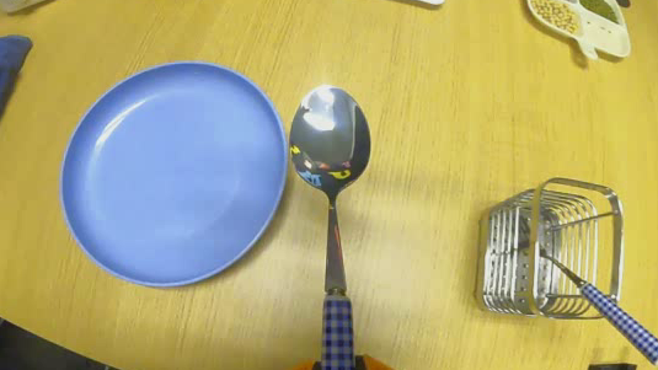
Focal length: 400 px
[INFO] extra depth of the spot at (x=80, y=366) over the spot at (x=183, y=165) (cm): 22.3
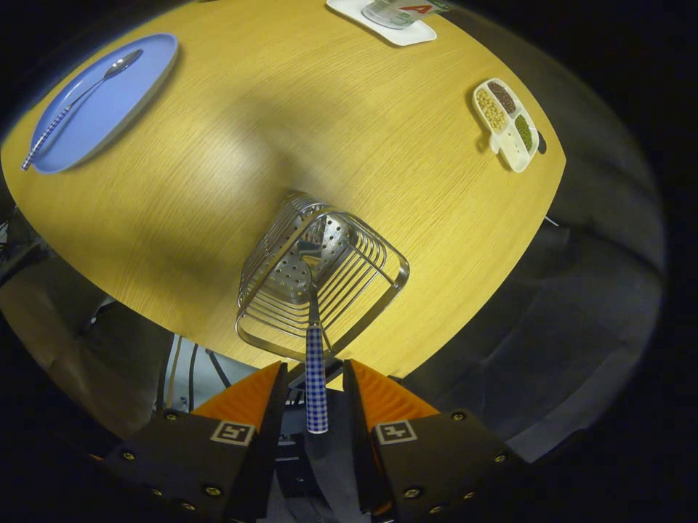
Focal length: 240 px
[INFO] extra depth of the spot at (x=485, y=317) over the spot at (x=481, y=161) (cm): 10.5
